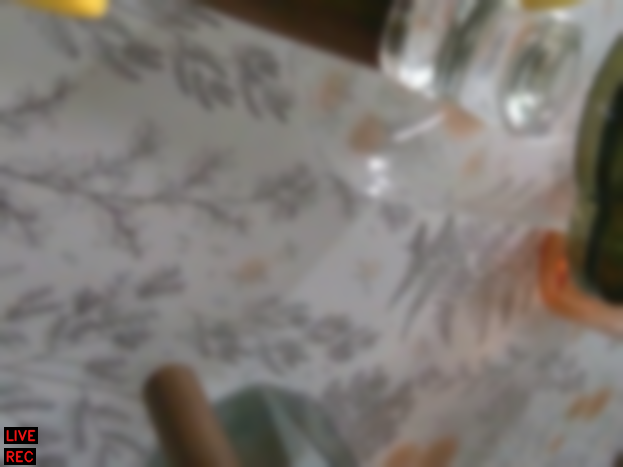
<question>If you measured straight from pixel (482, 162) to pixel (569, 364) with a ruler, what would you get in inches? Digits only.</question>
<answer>9.5</answer>
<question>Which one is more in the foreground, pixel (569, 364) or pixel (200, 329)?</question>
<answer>pixel (200, 329)</answer>
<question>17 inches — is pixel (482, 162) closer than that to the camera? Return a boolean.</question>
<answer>True</answer>
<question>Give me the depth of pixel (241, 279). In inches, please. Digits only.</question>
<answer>8.8</answer>
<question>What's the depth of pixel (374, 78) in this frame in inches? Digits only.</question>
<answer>8.4</answer>
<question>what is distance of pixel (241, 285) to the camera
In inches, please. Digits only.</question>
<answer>8.8</answer>
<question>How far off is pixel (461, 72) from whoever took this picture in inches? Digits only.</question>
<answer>3.6</answer>
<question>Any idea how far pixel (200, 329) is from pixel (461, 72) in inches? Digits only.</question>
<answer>6.3</answer>
